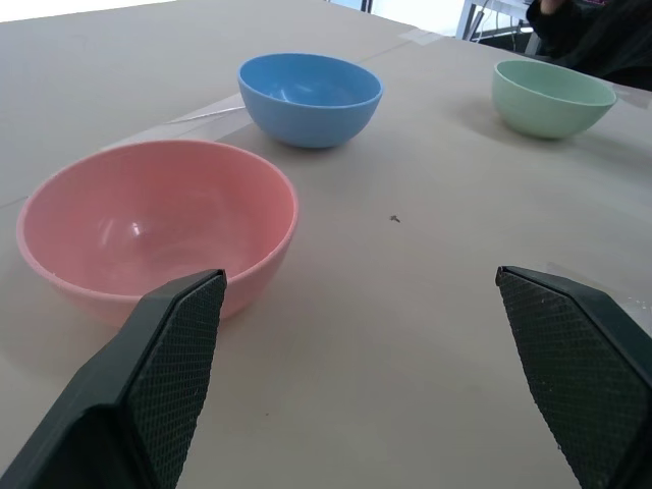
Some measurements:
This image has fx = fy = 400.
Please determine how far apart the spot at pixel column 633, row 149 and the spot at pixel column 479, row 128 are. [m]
0.184 metres
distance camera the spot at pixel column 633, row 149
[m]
0.462 metres
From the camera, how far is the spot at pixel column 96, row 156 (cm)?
23.0 centimetres
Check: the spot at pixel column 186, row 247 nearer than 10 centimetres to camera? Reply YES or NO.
NO
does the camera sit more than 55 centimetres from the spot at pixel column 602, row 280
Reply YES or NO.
NO
